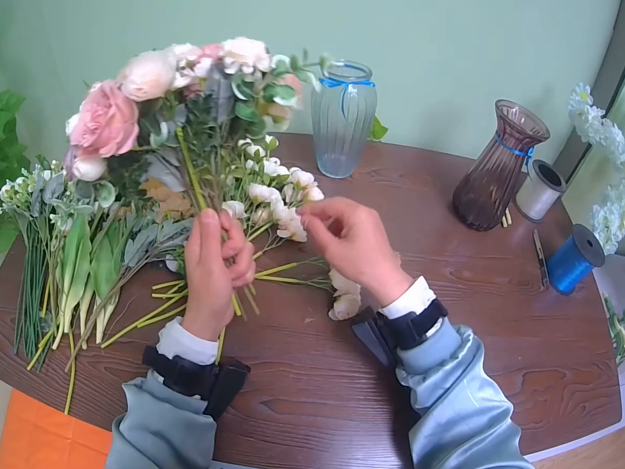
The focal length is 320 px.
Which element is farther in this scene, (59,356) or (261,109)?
(59,356)

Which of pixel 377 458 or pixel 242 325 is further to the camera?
pixel 242 325

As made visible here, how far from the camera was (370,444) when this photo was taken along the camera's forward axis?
0.315m

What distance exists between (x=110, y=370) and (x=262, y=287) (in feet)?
0.779

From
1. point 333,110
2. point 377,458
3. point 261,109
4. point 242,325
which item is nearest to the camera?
point 261,109

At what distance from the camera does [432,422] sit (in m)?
0.273

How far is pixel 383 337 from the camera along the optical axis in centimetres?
33.2

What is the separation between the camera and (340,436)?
1.040 ft

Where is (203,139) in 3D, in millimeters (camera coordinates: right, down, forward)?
(-98, -88, 276)

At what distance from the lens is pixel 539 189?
535 millimetres

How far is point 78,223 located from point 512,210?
2.566 ft

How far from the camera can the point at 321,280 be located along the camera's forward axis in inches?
17.05

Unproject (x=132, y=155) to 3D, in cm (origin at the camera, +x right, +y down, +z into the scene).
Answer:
(-14.6, -6.7, 23.1)

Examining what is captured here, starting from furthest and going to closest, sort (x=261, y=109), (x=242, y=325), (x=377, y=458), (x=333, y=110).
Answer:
1. (x=333, y=110)
2. (x=242, y=325)
3. (x=377, y=458)
4. (x=261, y=109)

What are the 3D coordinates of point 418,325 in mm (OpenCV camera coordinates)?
(104, 86, 295)

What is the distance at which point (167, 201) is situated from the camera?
0.399m

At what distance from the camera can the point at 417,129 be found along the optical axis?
650mm

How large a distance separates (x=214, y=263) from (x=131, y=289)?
0.206m

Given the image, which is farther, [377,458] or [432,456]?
[377,458]

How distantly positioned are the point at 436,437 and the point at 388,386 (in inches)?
3.74

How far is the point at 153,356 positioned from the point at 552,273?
2.087 ft

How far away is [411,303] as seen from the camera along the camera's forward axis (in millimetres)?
300

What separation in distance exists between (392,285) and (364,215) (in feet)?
0.242
